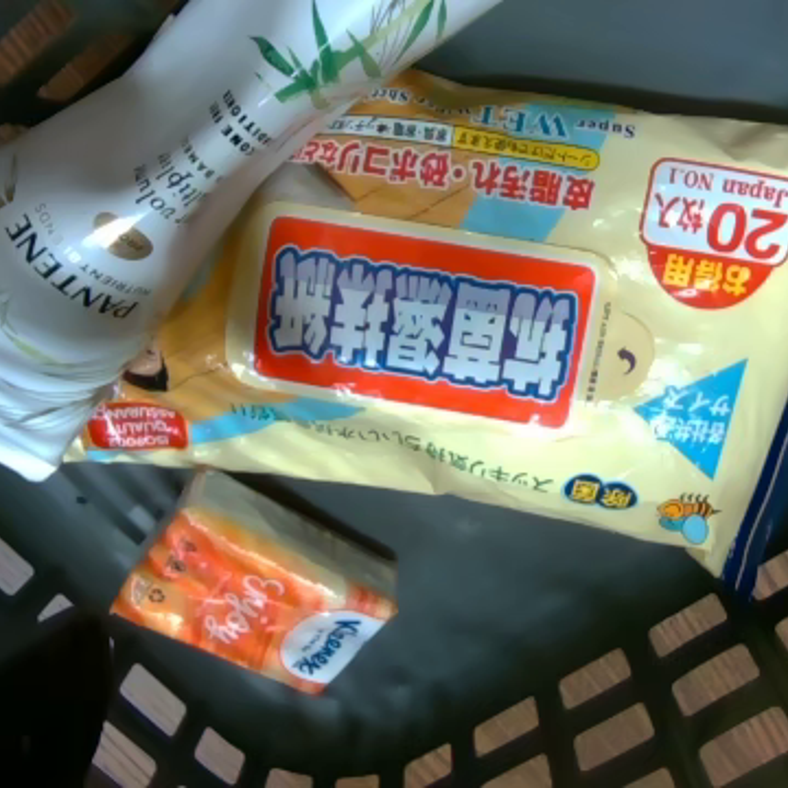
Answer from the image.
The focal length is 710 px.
Query: Between the yellow wipes pack and the white pouch, which would max() with key set to pixel x return, the yellow wipes pack or the white pouch?
A) the white pouch
B) the yellow wipes pack
Result: B
Query: If x increases rightward in the image, is the image x of the yellow wipes pack minus the image x of the orange tissue packet seen at 255,589 negative or positive?
A) negative
B) positive
Result: B
Query: If a depth cutoff kept only the closer of the orange tissue packet seen at 255,589 and the white pouch, would the orange tissue packet seen at 255,589 be kept?
A) yes
B) no
Result: B
Query: In a depth map coloured red for near and blue for far, would the orange tissue packet seen at 255,589 be bluer than the white pouch?
A) yes
B) no
Result: A
Query: Should the gripper head left in the camera's view if it wants to get sideways closer to the white pouch?
A) no
B) yes
Result: B
